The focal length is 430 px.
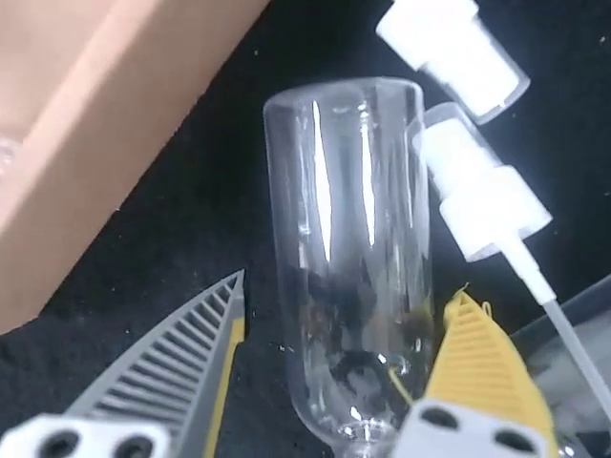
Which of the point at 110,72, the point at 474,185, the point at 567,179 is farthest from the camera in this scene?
the point at 567,179

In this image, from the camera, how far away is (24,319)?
0.512ft

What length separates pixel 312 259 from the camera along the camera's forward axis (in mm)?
108

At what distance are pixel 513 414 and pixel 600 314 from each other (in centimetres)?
8.1

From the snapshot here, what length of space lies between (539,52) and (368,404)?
0.409 ft

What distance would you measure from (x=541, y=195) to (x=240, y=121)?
0.10 m

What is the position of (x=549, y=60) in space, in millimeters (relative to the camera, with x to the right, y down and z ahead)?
(84, -54, 144)

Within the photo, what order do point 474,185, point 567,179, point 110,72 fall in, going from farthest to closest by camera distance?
point 567,179 → point 474,185 → point 110,72

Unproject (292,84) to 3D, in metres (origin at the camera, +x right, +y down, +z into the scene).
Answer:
(-0.001, -0.049, 0.152)

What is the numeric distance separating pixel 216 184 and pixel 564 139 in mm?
119

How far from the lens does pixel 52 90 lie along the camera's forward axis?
0.523 feet

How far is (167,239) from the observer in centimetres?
15.9

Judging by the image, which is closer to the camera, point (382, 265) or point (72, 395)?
point (382, 265)

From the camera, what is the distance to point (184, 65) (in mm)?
126

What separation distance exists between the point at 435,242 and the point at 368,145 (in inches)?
2.27

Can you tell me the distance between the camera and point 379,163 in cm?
10.4

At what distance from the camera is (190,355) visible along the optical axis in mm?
98

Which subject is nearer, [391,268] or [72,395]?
[391,268]

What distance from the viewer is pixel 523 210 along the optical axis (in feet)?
0.38

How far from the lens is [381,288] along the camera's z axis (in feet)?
0.35

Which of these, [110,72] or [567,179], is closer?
[110,72]

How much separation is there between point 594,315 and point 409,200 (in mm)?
81

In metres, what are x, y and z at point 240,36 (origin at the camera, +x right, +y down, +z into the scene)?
(-0.018, -0.064, 0.149)
